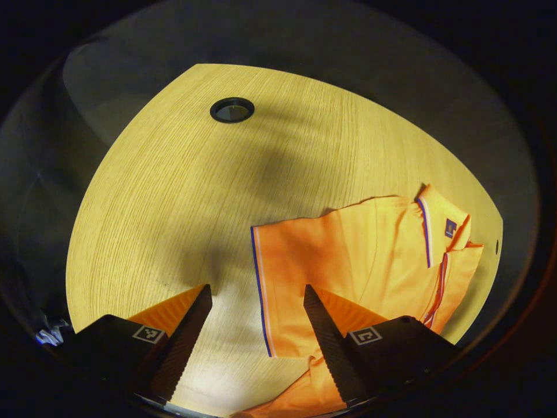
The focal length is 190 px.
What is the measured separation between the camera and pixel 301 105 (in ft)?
0.701

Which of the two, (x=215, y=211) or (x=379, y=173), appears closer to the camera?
(x=215, y=211)

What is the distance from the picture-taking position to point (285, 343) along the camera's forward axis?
0.463 feet

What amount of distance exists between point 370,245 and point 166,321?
0.644ft

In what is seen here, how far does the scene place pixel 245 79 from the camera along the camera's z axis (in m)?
0.219

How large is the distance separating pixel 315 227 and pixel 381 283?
110mm

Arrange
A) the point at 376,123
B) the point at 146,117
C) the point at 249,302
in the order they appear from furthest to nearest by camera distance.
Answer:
1. the point at 376,123
2. the point at 146,117
3. the point at 249,302

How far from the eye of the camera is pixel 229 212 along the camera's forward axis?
0.558 feet

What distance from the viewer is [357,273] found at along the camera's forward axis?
0.171m

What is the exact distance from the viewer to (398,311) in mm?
158

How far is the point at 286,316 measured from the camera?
15.1 centimetres

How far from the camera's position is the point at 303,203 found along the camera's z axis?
18.1 cm

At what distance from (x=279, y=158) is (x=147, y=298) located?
222 mm

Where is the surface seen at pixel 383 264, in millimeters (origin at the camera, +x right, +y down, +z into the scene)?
(120, 68, 176)

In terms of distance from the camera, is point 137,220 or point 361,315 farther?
point 137,220

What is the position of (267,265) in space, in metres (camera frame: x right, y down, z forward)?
(-0.009, 0.058, 0.162)

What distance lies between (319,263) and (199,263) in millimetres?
113

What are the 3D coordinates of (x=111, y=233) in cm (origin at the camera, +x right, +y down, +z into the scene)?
(-18.8, 3.0, 14.5)

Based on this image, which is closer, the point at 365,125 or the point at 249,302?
the point at 249,302

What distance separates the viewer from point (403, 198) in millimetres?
194

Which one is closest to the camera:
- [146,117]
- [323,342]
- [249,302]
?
[323,342]

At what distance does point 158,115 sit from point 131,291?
25.7cm

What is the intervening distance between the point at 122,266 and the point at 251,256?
0.481 ft
